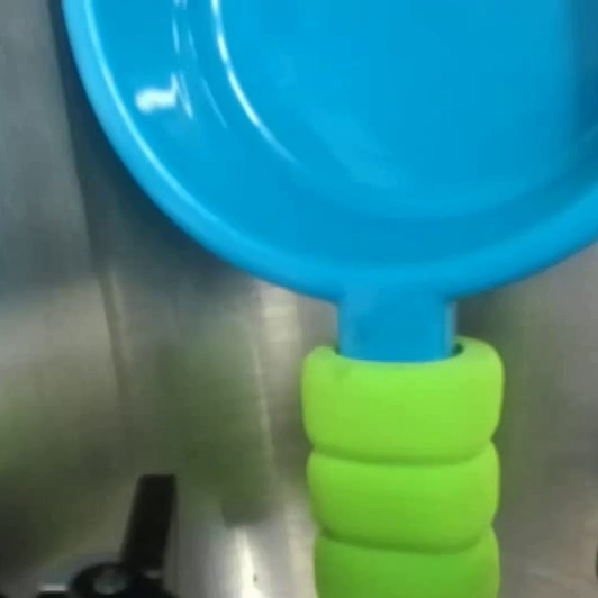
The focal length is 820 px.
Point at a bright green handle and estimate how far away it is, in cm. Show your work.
Location: (400, 417)
Edges: (309, 488), (498, 488)
Apparent span = 498 - 309 = 189 px
Physical span ≈ 3.4 cm
Depth = focal length · physical span / apparent span = 820 · 3.4 / 189 = 14.8 cm
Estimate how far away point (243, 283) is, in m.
0.197
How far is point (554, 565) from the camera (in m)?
0.194
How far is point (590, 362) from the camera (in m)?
0.179
